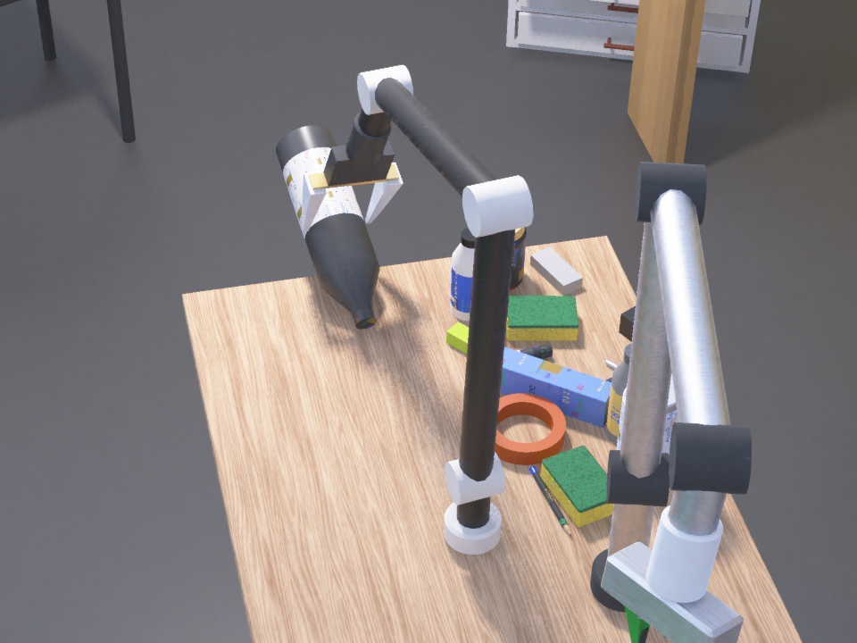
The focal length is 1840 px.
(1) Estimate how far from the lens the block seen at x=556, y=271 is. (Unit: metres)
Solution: Somewhere near 2.64 metres.
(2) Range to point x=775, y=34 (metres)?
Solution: It's roughly 4.37 metres from the lens.
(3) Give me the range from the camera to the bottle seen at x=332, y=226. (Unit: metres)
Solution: It's roughly 2.57 metres from the lens.
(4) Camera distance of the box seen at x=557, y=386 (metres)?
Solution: Maybe 2.42 metres.
